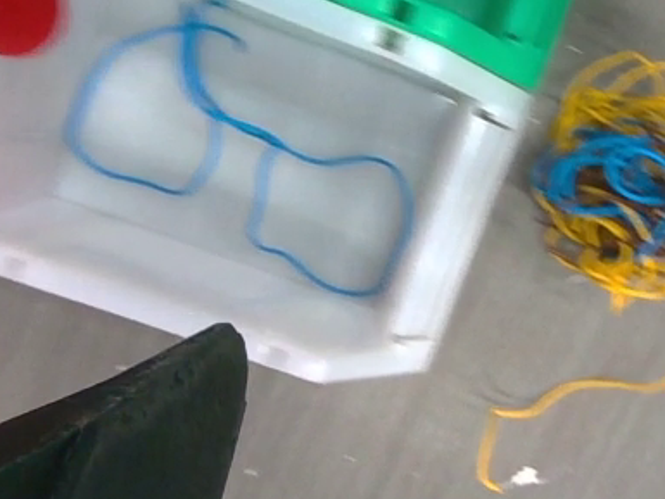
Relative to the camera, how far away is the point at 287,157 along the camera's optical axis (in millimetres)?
325

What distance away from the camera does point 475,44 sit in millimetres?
246

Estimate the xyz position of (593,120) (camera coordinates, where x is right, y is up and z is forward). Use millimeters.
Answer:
(108, 54, 296)

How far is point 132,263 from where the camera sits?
288 mm

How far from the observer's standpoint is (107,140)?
0.331 m

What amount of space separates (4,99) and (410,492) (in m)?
0.233

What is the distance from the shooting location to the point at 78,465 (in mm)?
93

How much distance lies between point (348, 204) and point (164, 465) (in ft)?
0.714

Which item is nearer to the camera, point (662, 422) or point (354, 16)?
point (354, 16)

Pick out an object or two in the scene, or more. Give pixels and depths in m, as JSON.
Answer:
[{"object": "white bin", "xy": [4, 246], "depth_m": 0.267}]

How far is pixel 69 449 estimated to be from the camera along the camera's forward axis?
92 millimetres

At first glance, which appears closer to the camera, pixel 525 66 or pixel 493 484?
pixel 525 66

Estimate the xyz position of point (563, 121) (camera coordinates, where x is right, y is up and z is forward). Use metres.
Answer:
(0.098, 0.054, 0.305)

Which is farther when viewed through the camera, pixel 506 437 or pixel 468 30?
pixel 506 437

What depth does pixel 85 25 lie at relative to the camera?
0.314 m

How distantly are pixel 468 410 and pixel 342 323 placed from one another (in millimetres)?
83

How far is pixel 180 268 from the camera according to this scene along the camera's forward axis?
0.299 metres

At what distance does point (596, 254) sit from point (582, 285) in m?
0.042
